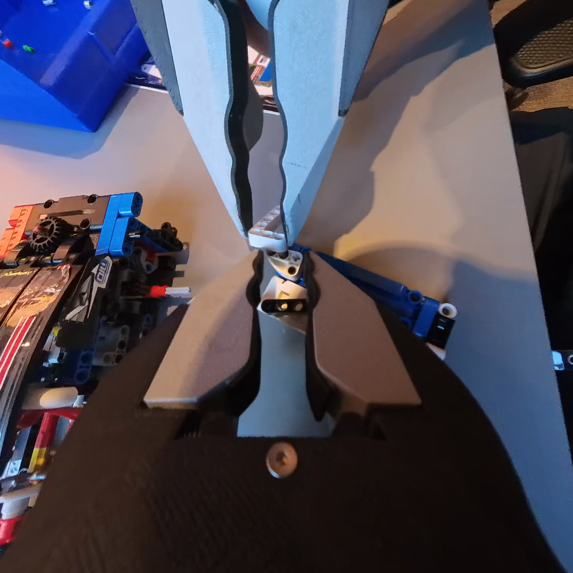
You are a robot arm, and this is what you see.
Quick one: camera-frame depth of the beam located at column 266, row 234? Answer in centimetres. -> Its depth is about 14.4 centimetres.
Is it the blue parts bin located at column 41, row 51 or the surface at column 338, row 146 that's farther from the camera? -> The blue parts bin located at column 41, row 51.
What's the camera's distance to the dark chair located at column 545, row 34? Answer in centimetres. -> 19.2 centimetres from the camera.
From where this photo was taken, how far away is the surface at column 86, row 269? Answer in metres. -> The depth is 0.122 metres.
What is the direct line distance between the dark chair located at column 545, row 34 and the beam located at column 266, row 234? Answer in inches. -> ~10.5 inches
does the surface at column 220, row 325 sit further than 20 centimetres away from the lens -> no
